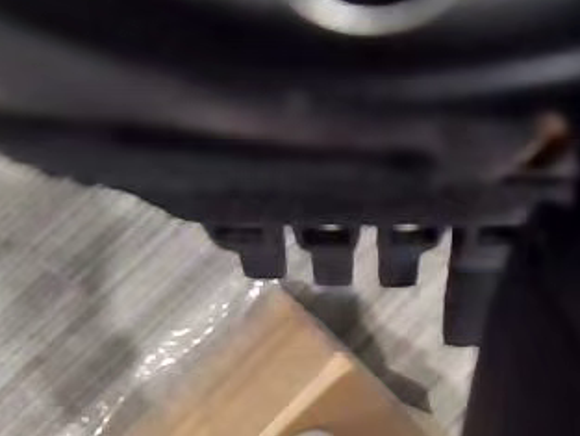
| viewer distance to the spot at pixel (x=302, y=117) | 5.5 cm |
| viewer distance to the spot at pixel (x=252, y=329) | 70.0 cm |
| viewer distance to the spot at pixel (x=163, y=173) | 6.7 cm |
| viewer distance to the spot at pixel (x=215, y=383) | 67.8 cm |
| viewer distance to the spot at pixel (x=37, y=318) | 70.4 cm |
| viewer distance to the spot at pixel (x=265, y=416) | 59.2 cm |
